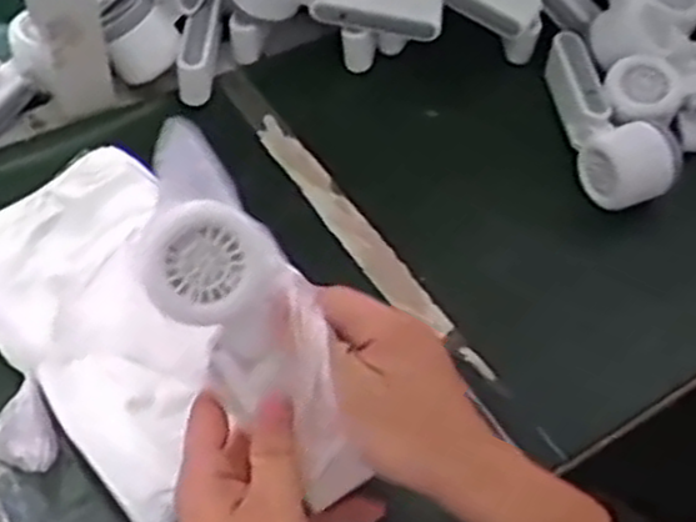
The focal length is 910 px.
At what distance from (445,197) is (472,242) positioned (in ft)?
0.137

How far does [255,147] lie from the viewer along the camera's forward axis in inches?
27.61

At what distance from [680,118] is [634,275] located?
0.432 feet

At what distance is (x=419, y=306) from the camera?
2.079 feet

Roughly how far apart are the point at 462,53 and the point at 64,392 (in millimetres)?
429

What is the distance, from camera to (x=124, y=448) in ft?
1.643

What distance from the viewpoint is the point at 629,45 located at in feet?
2.477

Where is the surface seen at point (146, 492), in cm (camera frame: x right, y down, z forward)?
(-10.9, 12.6, 48.9)

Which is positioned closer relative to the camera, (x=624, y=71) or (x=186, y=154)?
(x=186, y=154)

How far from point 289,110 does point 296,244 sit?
123mm

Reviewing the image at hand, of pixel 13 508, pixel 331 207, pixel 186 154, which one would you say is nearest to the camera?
pixel 186 154

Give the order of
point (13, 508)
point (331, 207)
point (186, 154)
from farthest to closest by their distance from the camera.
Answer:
point (331, 207) > point (13, 508) > point (186, 154)

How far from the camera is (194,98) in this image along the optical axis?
707 millimetres

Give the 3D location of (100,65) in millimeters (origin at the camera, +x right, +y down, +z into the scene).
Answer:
(-184, -145, 668)

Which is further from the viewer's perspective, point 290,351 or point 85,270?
point 85,270

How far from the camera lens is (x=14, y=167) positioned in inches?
25.21

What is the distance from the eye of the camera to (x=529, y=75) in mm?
756

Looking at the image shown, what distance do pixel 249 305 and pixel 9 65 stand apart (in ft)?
1.258

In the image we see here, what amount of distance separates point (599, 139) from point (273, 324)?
34.5 centimetres

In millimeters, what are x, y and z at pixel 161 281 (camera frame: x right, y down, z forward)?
(-83, 9, 404)

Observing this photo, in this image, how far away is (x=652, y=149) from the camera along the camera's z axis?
0.664m

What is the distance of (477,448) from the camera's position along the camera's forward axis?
41.9 cm

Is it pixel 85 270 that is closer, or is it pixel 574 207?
pixel 85 270
